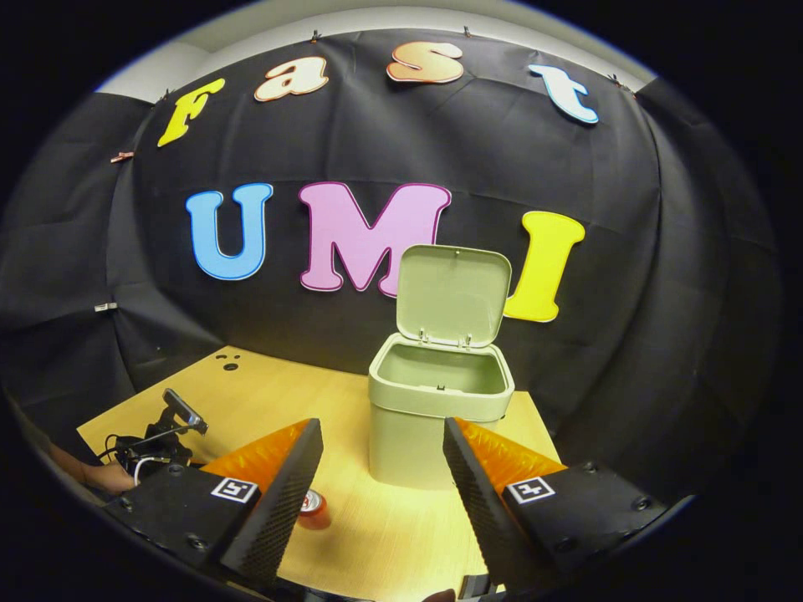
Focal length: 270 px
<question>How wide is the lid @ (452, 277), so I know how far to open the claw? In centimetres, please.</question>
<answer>~19.5 cm</answer>
